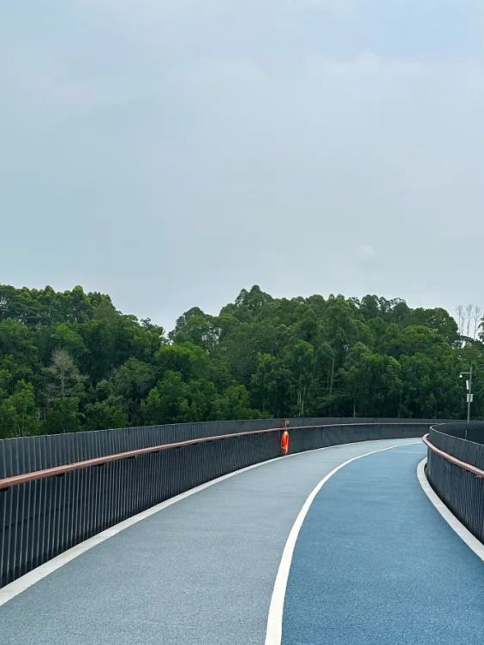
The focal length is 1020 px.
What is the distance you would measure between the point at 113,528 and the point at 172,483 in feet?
19.0

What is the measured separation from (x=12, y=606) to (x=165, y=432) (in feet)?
39.3

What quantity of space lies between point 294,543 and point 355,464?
66.1ft

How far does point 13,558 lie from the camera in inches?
400

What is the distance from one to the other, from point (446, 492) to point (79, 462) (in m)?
9.43

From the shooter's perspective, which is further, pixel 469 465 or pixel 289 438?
pixel 289 438

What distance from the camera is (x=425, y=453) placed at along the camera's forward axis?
138ft

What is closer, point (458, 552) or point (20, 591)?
point (20, 591)

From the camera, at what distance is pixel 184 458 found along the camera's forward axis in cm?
2204

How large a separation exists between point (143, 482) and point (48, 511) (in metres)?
6.13

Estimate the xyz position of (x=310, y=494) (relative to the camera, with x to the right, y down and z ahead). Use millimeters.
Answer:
(1462, 3686, 21525)

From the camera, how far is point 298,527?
50.8 feet

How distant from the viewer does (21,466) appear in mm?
10955

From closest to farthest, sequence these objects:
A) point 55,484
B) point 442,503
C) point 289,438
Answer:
1. point 55,484
2. point 442,503
3. point 289,438

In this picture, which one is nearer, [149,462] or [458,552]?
[458,552]

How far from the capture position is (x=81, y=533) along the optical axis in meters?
13.3

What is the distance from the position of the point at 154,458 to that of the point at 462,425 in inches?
1664

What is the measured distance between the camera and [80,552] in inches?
478

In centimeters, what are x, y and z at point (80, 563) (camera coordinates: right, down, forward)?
(-182, 271, 1130)

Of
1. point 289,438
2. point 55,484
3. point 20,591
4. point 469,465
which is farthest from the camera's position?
point 289,438

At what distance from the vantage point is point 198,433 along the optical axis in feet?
81.4

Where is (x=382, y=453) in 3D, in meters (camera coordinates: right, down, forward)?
(5.83, 5.46, 41.93)

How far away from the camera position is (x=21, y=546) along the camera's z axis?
10472 mm
